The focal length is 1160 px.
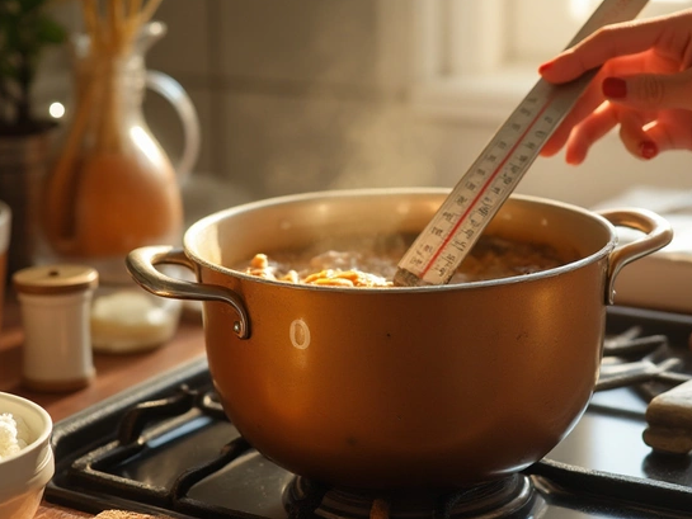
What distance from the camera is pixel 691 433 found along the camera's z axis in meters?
0.85

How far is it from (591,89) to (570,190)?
57 centimetres

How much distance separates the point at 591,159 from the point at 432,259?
77 cm

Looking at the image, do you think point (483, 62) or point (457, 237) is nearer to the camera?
point (457, 237)

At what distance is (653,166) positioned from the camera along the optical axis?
4.77ft

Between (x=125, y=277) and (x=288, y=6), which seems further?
(x=288, y=6)

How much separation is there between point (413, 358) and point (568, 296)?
11 cm

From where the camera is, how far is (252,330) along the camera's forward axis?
70 cm

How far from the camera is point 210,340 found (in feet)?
2.49

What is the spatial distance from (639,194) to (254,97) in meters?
0.63

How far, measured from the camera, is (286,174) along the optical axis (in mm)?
1747

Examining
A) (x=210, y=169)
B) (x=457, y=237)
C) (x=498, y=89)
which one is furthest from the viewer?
(x=210, y=169)

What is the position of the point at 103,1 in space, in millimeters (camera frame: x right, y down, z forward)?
(-377, -400, 1806)

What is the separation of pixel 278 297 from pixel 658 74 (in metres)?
0.35

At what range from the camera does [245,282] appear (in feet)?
2.26

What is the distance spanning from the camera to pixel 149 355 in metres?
1.13

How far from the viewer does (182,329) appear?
1.20 metres

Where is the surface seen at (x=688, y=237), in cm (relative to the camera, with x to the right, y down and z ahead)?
(35, -2, 117)

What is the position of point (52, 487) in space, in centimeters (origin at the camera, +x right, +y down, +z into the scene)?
(-20, 16, 80)

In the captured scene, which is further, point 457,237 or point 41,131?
point 41,131

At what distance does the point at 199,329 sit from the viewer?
1200 mm

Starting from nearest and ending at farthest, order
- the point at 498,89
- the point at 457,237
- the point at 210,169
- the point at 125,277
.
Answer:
the point at 457,237 → the point at 125,277 → the point at 498,89 → the point at 210,169

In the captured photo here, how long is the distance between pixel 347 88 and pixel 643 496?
958mm
